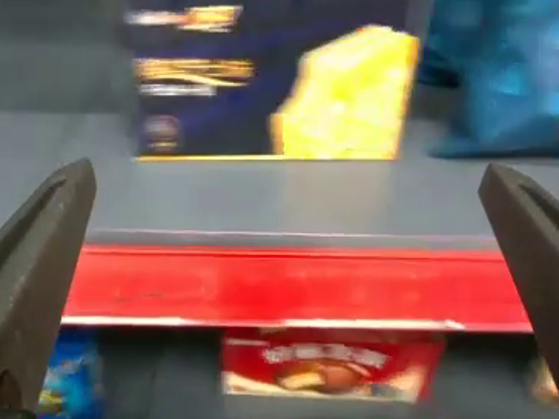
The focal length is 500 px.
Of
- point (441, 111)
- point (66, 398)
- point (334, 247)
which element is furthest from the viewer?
point (66, 398)

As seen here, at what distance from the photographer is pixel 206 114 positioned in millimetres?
290

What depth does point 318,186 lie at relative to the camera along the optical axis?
0.955 ft

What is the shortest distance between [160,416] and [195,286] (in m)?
0.420

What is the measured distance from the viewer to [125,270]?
25.6 centimetres

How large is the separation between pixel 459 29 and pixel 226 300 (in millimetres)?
263

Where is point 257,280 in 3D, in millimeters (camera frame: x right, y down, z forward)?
(-12, 36, 260)

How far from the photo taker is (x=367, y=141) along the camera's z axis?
12.08 inches

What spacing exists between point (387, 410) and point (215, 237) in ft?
1.567

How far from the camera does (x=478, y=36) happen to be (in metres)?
0.332

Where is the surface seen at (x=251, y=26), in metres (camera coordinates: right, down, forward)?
(-0.015, -0.097, 0.263)

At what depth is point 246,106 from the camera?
289 millimetres

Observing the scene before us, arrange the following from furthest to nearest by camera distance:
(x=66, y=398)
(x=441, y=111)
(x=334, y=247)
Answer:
(x=66, y=398), (x=441, y=111), (x=334, y=247)

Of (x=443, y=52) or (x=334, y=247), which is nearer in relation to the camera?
(x=334, y=247)

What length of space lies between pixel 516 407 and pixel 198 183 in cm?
56.2

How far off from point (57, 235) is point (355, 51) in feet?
0.709

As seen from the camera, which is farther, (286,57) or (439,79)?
(439,79)

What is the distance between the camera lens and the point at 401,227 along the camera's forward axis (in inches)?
10.35

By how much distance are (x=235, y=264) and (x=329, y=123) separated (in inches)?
4.07

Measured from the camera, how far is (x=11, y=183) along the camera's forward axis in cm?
28.4

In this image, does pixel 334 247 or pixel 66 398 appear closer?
pixel 334 247

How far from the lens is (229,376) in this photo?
62.8 cm

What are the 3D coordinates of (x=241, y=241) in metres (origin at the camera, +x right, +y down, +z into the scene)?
(-0.019, 0.016, 0.254)
